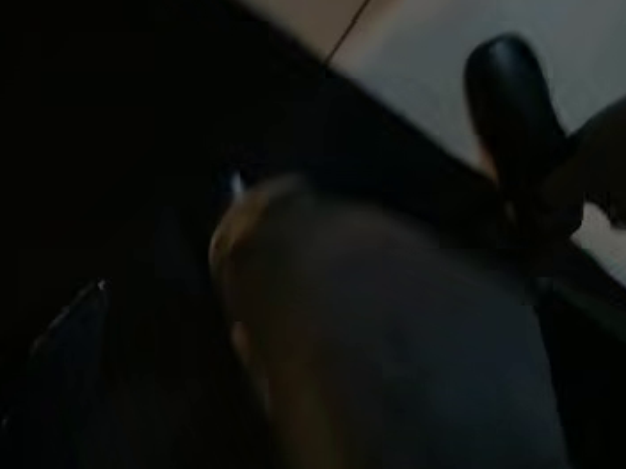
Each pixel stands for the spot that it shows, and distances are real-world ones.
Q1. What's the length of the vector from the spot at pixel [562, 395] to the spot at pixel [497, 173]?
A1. 50.9 centimetres

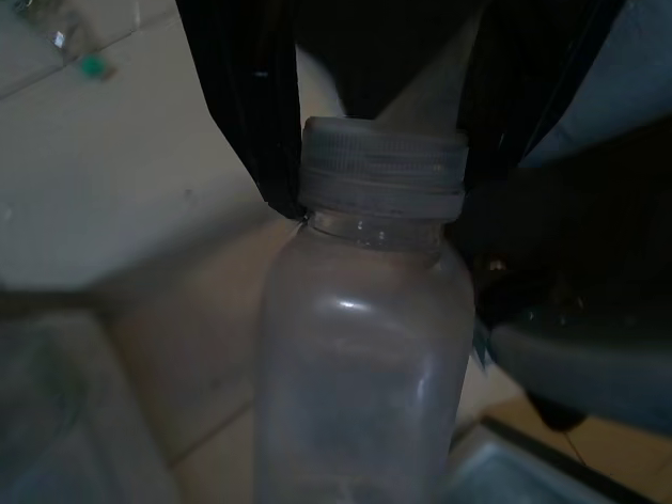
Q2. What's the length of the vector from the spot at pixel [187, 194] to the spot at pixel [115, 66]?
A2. 18.8 centimetres

